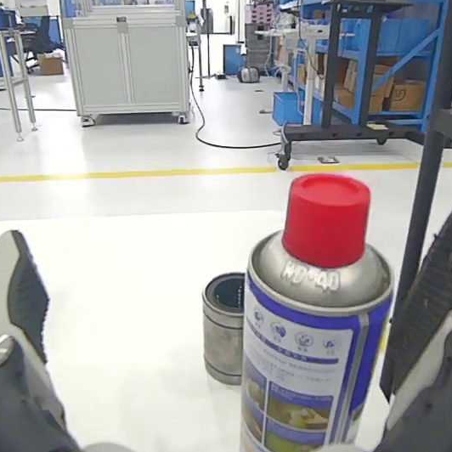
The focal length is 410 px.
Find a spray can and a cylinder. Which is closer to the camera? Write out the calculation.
Spray can: at (317, 330), depth: about 15.8 cm
Cylinder: at (223, 330), depth: about 28.2 cm
Depths: 15.8 < 28.2
Closer to the camera: spray can
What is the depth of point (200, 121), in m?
3.399
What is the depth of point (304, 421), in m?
0.178
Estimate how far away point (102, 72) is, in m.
3.095
